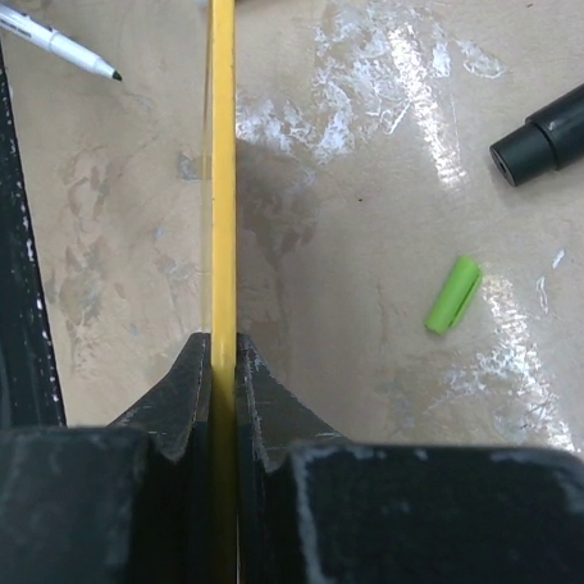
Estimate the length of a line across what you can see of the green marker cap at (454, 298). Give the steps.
True size ≈ 4.2 cm
Endpoints: (436, 333), (474, 261)
Size in pixels = √((474 − 436)² + (333 − 261)²) = 81 px
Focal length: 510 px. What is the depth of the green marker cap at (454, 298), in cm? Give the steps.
Distance from the camera = focal length × true size ÷ size in pixels = 510 × 4.2 ÷ 81 = 26.4 cm
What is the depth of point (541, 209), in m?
0.256
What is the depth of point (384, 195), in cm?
28.8
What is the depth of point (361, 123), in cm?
29.9
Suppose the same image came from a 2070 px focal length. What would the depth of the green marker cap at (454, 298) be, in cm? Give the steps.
Distance from the camera = focal length × true size ÷ size in pixels = 2070 × 4.2 ÷ 81 = 107.3 cm
